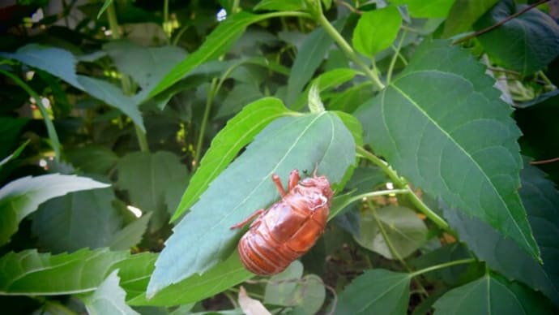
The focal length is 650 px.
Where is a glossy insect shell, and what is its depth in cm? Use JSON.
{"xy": [287, 226], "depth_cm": 15.7}
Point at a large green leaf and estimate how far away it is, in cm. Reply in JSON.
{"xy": [453, 137], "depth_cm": 15.8}
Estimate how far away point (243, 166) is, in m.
0.150
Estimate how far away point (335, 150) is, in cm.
15.1
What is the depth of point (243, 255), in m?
0.152
